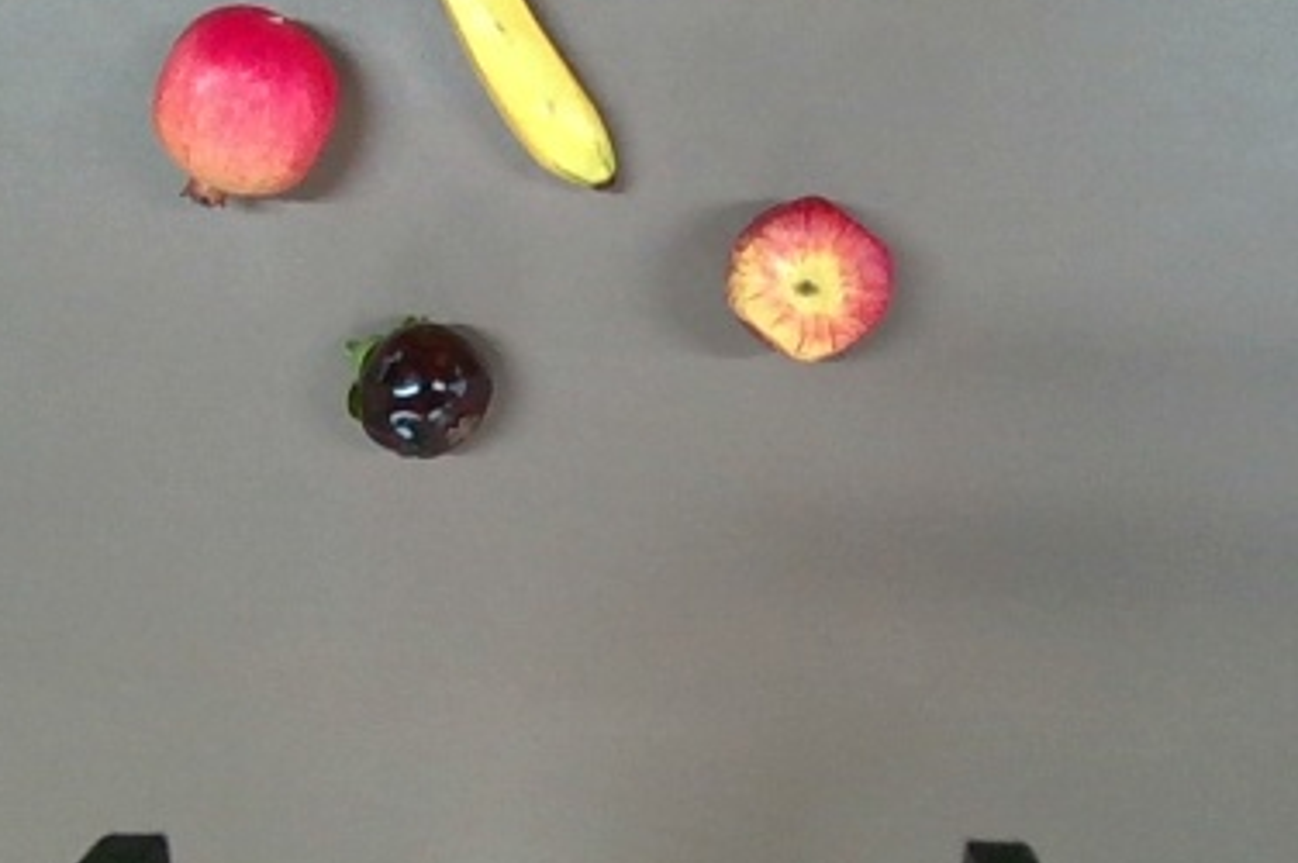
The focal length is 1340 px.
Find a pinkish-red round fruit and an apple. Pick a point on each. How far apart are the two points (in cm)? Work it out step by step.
Pinkish-red round fruit: at (250, 81), depth ≈ 54.4 cm
Apple: at (812, 270), depth ≈ 55.6 cm
Difference across the image ≈ 24.3 cm
Depth difference = 55.6 - 54.4 = 1.2 cm
Straight-line distance = √(difference across the image² + depth difference²) = √(24.3² + 1.2²) = 24.3 cm
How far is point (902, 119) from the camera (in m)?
0.605
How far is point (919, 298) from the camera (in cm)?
62.1
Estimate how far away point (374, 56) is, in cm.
60.5
